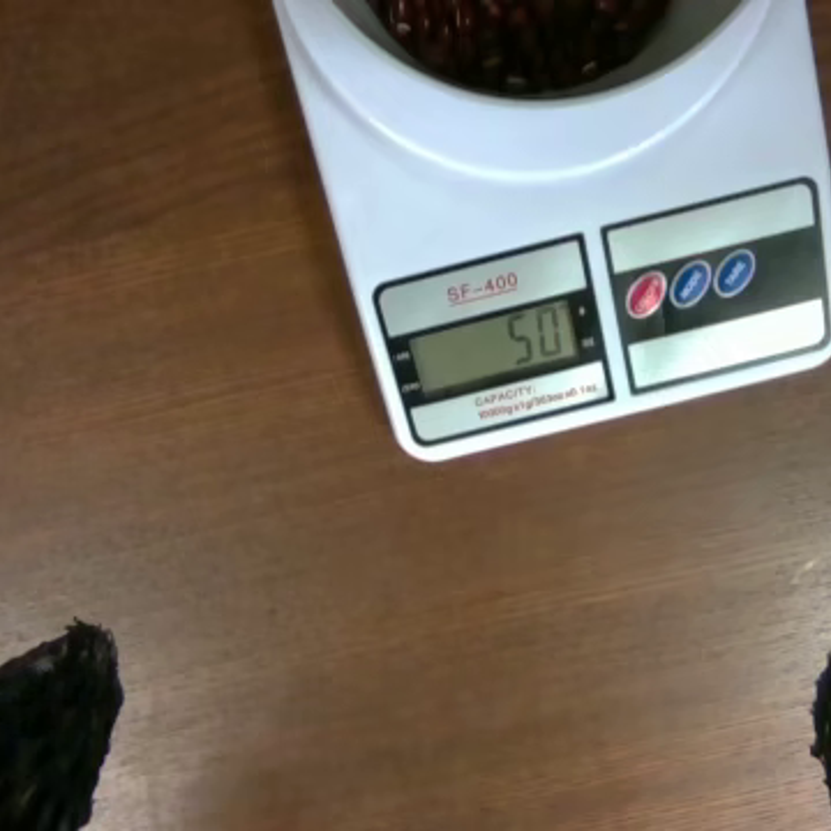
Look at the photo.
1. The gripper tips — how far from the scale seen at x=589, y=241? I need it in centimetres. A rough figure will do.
roughly 17 cm
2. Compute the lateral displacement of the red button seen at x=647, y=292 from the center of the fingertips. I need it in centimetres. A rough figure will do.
5 cm right
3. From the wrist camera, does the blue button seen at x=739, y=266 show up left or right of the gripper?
right
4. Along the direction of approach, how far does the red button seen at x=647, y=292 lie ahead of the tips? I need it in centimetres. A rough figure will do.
roughly 16 cm
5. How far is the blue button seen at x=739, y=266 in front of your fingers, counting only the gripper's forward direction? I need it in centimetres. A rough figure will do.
roughly 16 cm
